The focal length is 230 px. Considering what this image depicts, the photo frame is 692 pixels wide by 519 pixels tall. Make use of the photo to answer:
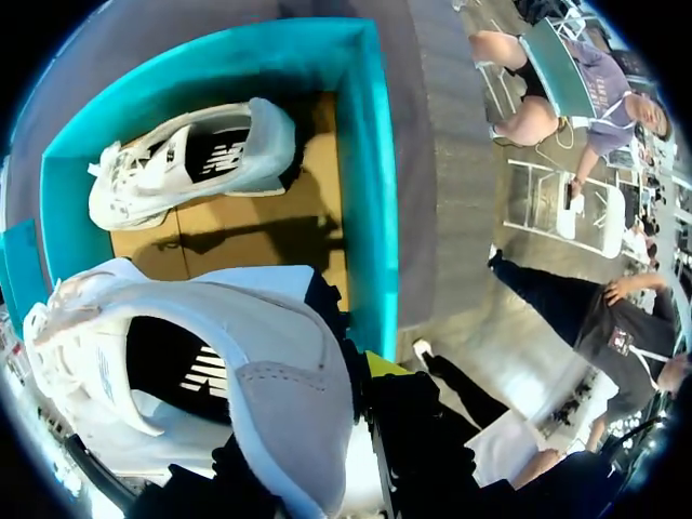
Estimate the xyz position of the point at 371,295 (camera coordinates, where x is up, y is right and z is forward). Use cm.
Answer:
(-2.6, 2.2, 18.8)

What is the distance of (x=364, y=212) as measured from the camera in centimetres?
17.5

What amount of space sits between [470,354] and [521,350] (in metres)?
0.941

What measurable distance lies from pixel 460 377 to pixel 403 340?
426 millimetres

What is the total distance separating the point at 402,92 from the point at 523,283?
3.765ft

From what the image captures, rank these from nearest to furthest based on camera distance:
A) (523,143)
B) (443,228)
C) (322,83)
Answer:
(322,83) → (443,228) → (523,143)

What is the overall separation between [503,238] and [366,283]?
1512mm

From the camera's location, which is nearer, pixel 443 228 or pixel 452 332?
pixel 443 228

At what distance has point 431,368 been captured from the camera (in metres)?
1.246

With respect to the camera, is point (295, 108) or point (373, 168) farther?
point (295, 108)

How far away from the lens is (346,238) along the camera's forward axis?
261 millimetres

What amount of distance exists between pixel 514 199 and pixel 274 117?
64.74 inches

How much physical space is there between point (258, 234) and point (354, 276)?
0.396ft

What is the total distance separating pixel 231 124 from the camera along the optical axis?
166mm

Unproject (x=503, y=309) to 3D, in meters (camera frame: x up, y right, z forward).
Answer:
(-0.357, 1.260, 1.474)

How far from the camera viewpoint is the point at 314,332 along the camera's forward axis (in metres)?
0.077

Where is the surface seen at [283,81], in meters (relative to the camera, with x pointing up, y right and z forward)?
(0.188, -0.062, 0.172)

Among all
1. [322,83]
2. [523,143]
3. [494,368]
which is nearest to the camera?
[322,83]

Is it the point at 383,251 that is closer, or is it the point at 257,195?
the point at 383,251

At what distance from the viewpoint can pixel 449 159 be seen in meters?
0.269

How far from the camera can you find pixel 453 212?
11.61 inches

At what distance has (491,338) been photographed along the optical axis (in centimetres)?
154.7

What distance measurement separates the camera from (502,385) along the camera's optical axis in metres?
1.908
